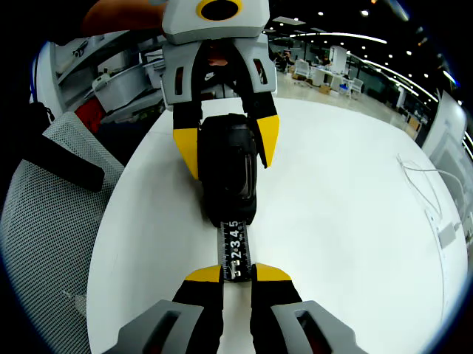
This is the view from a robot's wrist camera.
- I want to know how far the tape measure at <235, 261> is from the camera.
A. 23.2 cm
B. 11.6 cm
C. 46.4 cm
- B
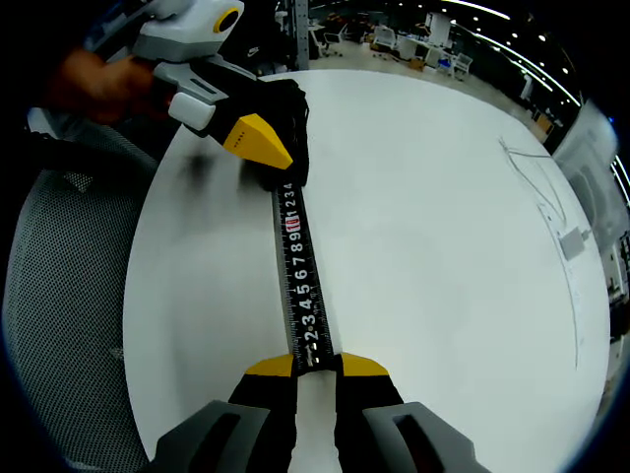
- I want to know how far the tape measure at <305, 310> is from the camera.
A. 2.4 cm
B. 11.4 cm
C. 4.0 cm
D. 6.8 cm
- B
